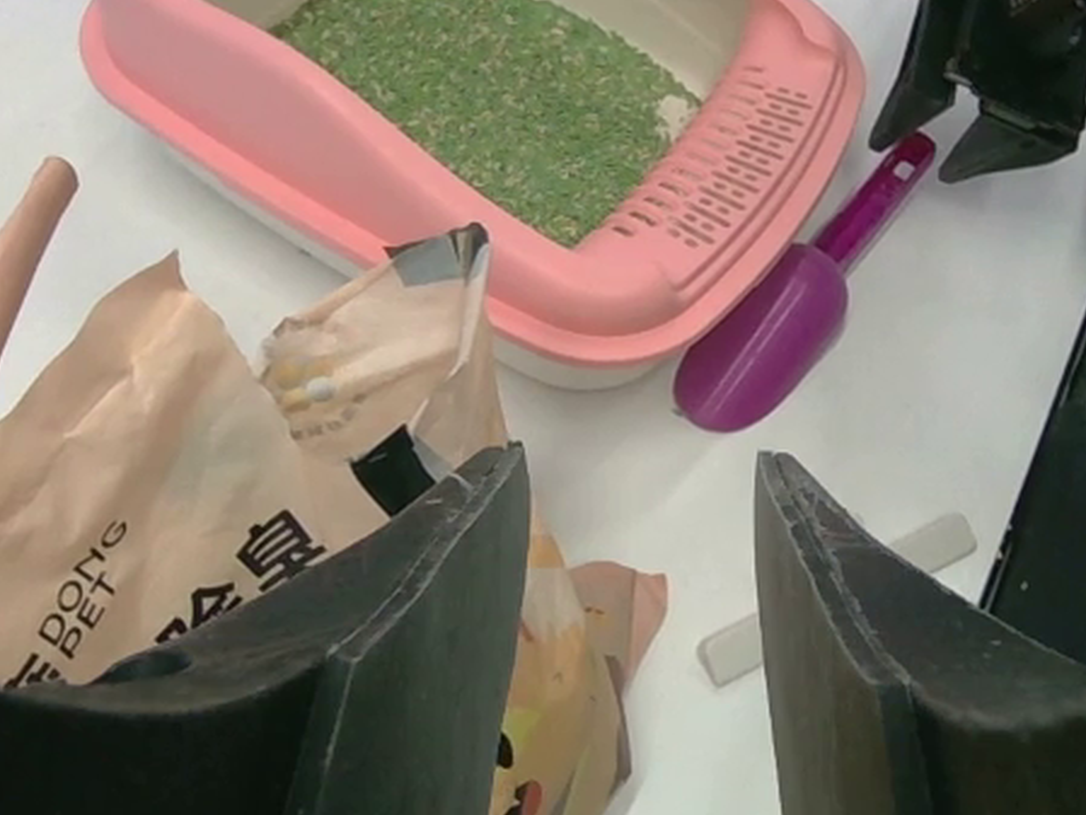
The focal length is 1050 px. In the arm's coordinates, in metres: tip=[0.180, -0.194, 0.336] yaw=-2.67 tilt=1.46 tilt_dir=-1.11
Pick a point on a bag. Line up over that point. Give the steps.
Bag: pixel (175, 480)
Spot straight below the gripper: (571, 784)
Offset right in the image ≈ -0.109 m
Offset up in the image ≈ 0.048 m
Image right, in the arm's axes = (cos(yaw), sin(yaw)) = (cos(-2.67), sin(-2.67)) = (-0.891, -0.454)
Image up, in the arm's axes = (-sin(yaw), cos(yaw)) = (0.454, -0.891)
Move = offset right × image right + offset up × image up = -0.109 × (-0.891, -0.454) + 0.048 × (0.454, -0.891) = (0.119, 0.007) m
Target = tip + move = (0.180, -0.194) + (0.119, 0.007) = (0.299, -0.187) m
Length of the move = √(0.119² + 0.007²) = 0.119 m
Lined up to begin with (within 0.02 m)? 0.119 ≥ 0.02, so no
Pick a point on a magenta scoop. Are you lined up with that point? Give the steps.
Magenta scoop: pixel (751, 359)
Spot straight below the gripper: (571, 784)
Offset right in the image ≈ 0.079 m
Offset up in the image ≈ 0.214 m
Image right, in the arm's axes = (cos(yaw), sin(yaw)) = (cos(-2.67), sin(-2.67)) = (-0.891, -0.454)
Image up, in the arm's axes = (-sin(yaw), cos(yaw)) = (0.454, -0.891)
Move = offset right × image right + offset up × image up = 0.079 × (-0.891, -0.454) + 0.214 × (0.454, -0.891) = (0.027, -0.227) m
Target = tip + move = (0.180, -0.194) + (0.027, -0.227) = (0.207, -0.421) m
Length of the move = √(0.027² + (-0.227)²) = 0.229 m
Lined up (within 0.02 m)? 0.229 ≥ 0.02, so no
